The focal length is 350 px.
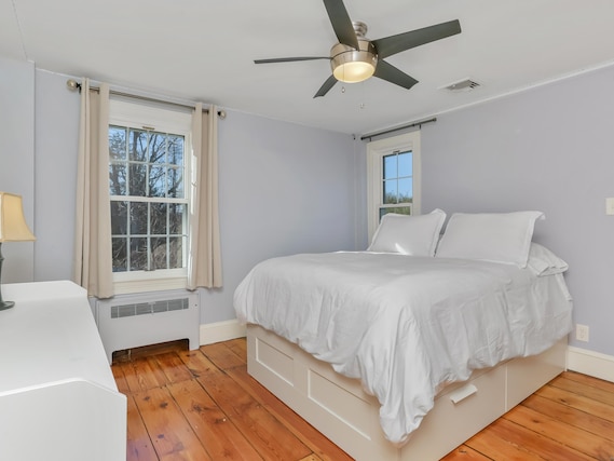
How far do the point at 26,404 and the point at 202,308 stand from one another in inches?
108

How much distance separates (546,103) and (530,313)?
1758 mm

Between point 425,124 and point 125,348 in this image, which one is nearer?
point 125,348

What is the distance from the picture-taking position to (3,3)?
71.5 inches

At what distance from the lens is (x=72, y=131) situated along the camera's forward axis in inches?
106

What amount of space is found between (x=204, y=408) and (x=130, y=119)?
7.84 ft

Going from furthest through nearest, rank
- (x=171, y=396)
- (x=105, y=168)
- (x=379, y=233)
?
(x=379, y=233) → (x=105, y=168) → (x=171, y=396)

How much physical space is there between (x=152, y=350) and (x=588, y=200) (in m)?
3.76

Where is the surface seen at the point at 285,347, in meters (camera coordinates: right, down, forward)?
(-0.14, 0.73, 2.18)

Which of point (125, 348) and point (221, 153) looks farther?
point (221, 153)

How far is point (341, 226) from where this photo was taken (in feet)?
14.2

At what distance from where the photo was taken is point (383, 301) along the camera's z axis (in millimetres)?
1515

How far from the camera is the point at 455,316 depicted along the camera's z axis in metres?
1.63

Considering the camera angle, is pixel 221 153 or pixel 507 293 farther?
pixel 221 153

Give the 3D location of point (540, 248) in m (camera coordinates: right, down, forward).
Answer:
(1.69, 0.13, 2.54)

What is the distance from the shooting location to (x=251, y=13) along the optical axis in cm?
190

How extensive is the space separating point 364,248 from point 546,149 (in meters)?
2.23

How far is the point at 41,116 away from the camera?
2.57 meters

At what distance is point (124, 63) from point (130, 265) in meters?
1.62

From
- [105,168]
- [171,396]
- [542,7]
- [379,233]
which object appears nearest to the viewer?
[542,7]

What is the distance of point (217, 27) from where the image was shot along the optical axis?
2.03 meters

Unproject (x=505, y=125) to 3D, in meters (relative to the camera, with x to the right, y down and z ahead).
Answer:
(1.72, -0.91, 3.04)

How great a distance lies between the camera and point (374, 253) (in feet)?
10.0
